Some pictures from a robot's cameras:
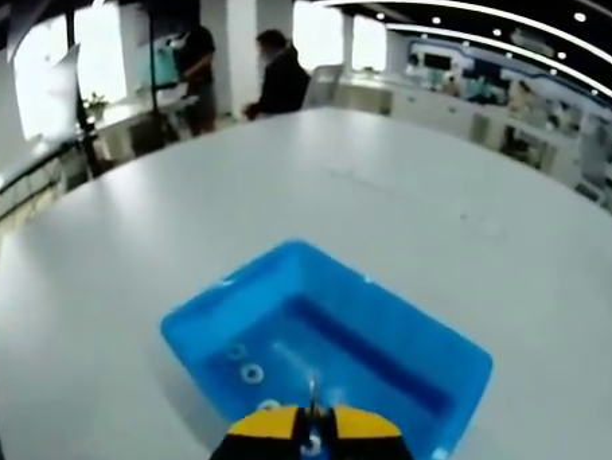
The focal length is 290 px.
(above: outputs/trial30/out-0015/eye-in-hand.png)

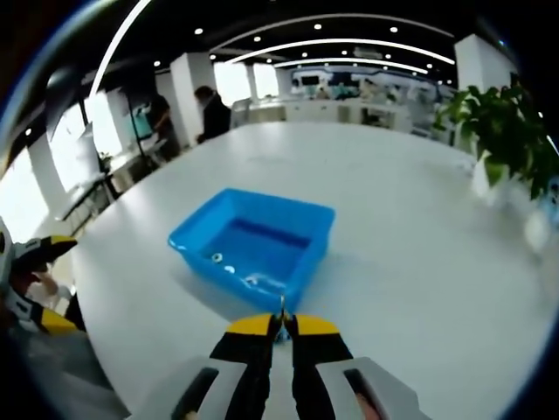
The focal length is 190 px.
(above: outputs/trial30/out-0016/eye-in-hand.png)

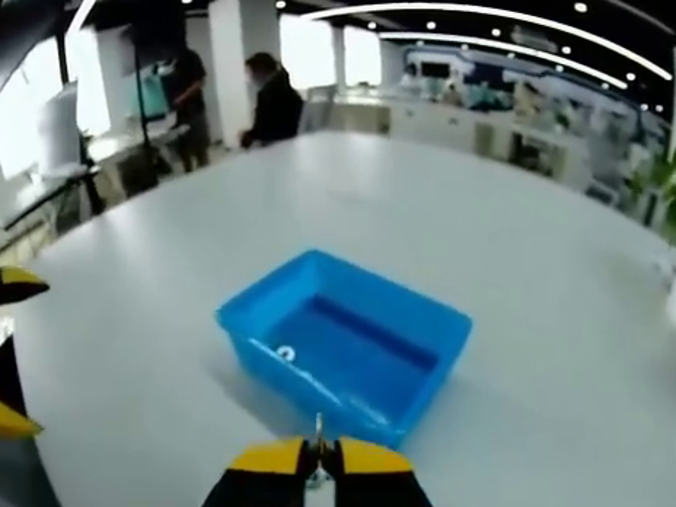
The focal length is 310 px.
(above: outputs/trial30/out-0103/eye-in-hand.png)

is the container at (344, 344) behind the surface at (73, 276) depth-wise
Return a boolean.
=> false
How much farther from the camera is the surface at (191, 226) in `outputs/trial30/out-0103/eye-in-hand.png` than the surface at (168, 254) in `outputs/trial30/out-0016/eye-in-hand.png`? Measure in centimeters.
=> 22.9
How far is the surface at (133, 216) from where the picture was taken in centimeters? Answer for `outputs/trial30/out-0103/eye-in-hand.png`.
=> 55.0
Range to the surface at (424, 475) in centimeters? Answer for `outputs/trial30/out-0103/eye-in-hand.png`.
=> 16.8
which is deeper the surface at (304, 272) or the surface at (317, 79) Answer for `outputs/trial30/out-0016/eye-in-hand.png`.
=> surface at (317, 79)
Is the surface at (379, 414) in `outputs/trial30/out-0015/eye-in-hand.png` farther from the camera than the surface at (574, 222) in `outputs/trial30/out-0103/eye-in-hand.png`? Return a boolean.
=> false
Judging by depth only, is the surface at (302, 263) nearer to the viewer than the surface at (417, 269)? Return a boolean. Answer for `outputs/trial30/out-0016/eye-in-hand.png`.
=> true
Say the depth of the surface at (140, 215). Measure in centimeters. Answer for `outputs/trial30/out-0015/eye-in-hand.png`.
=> 37.4
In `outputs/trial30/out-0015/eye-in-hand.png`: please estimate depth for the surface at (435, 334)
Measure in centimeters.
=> 15.3
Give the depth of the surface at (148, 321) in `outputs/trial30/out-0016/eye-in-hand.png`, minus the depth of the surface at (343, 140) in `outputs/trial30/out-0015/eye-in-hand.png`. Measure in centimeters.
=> -49.1
